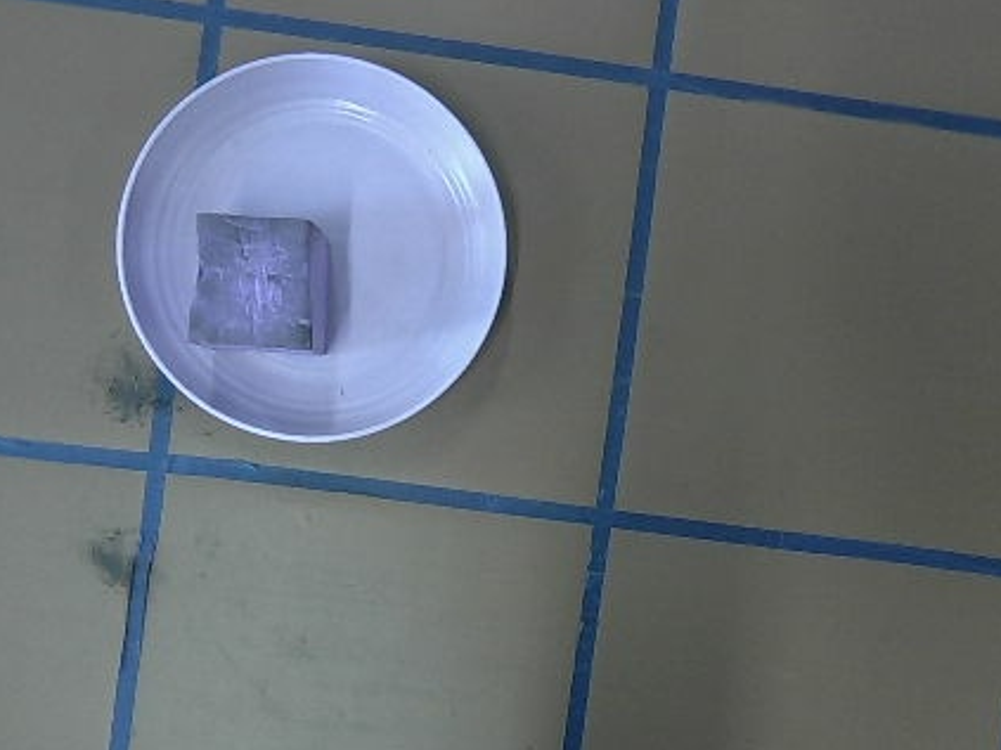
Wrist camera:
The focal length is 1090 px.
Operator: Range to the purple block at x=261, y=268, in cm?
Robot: 52.3
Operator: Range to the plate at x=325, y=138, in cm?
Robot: 58.1
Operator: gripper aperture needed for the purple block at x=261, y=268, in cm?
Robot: 6.3
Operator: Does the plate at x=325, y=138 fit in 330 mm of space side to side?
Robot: yes
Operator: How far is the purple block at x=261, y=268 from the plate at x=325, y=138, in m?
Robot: 0.100
